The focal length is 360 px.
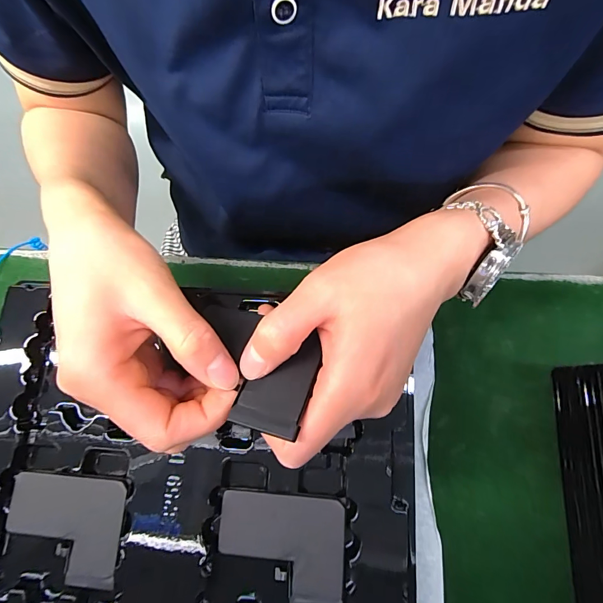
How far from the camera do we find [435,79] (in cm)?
18.8

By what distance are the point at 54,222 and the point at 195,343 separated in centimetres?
10.8

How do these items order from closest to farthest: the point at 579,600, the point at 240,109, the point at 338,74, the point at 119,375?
1. the point at 119,375
2. the point at 338,74
3. the point at 240,109
4. the point at 579,600

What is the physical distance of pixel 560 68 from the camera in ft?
0.61

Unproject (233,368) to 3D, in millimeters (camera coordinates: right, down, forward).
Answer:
(-32, 31, 173)

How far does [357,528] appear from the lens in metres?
0.22

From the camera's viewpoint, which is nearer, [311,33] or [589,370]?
[311,33]

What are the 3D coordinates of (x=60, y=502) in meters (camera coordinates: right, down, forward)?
(-0.155, 0.129, 0.236)

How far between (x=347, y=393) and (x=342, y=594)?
0.15 meters

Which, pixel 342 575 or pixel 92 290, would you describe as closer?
pixel 92 290

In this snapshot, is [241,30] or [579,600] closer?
[241,30]

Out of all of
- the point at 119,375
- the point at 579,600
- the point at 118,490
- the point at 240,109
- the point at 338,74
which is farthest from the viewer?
the point at 579,600

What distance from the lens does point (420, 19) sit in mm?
167

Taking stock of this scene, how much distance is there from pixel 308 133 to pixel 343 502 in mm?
228

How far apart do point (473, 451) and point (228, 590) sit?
19.5cm

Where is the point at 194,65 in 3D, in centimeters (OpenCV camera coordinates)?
(-5.7, -12.5, 19.0)

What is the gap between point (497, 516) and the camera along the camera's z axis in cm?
27.3

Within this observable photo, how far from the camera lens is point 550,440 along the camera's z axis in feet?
0.94

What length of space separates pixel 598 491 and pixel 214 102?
0.35 metres

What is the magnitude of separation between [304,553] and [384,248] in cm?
18.8

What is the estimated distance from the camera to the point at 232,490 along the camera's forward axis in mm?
233

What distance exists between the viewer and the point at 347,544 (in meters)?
0.22

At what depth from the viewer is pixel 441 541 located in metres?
0.27
